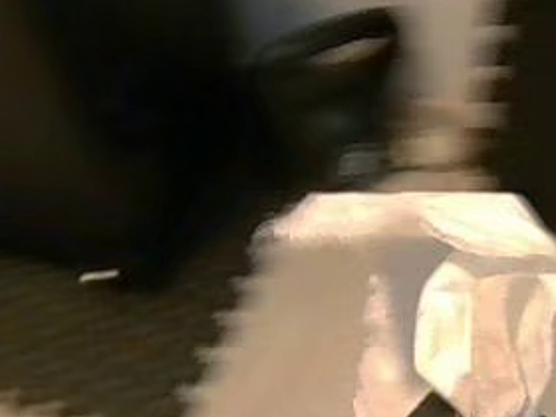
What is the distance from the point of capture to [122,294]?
97.9 centimetres

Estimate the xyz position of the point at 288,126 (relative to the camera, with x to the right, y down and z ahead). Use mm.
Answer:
(15, -92, 953)

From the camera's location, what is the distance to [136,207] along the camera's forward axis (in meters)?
0.90

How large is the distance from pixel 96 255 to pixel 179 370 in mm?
165

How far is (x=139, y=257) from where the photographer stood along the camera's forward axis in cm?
93.9

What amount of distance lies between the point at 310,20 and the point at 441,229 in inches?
37.16

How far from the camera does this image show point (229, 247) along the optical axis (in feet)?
3.29

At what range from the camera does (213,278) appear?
97.5 centimetres

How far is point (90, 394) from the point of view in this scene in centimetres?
90.0

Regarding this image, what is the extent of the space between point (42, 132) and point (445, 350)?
0.80 metres

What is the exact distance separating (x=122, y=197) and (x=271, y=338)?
222 millimetres

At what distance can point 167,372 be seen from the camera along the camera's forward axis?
903 mm

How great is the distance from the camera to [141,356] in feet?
3.02

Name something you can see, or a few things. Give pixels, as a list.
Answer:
- crumpled white tissue (455,302)

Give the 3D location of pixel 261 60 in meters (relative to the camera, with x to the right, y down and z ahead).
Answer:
(-0.015, -0.155, 0.901)
